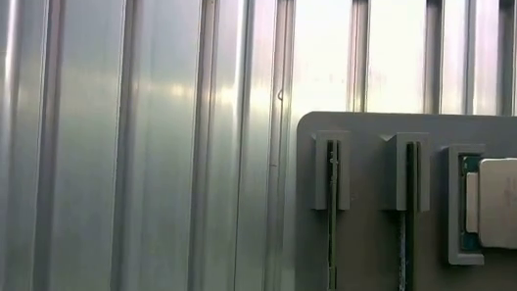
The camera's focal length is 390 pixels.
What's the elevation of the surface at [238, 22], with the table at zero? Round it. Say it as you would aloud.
zero centimetres
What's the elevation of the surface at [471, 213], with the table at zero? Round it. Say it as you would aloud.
two centimetres
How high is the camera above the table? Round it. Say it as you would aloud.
twenty centimetres
